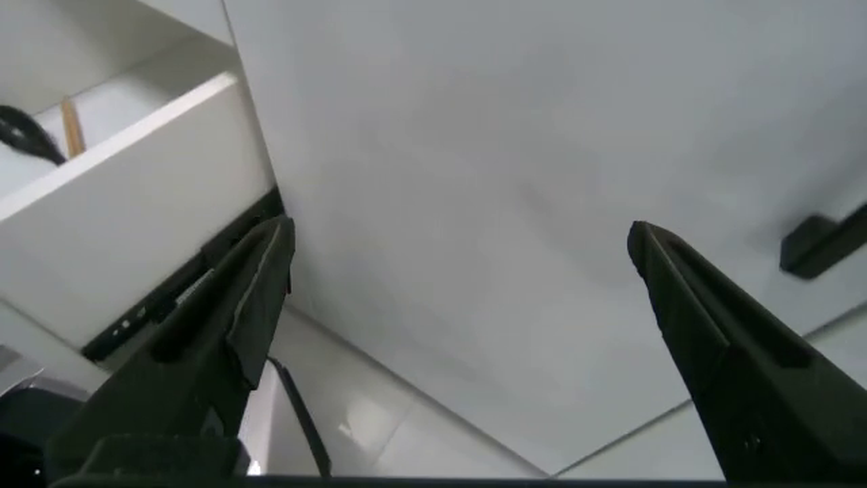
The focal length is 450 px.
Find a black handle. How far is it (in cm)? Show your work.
Pixel: (822, 241)
Opposite edges: (810, 216), (839, 259)
Apparent size = sqrt((839 - 810)^2 + (259 - 216)^2) = 52 px
Physical size ≈ 2.2 cm
Distance = focal length * physical size / apparent size = 450 * 2.2 / 52 = 19.0 cm
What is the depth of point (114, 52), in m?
0.56
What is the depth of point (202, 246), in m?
0.43
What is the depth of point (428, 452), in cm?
68.2
